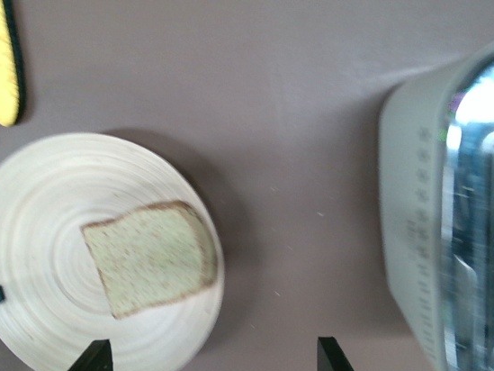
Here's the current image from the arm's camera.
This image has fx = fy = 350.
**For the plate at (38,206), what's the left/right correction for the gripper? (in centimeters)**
Roughly 24 cm to the left for the plate at (38,206).

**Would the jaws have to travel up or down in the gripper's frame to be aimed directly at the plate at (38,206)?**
To aim directly at the plate at (38,206), the end effector must shift, in its own frame, up.

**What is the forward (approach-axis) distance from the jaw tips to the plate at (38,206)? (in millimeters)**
About 276 mm.

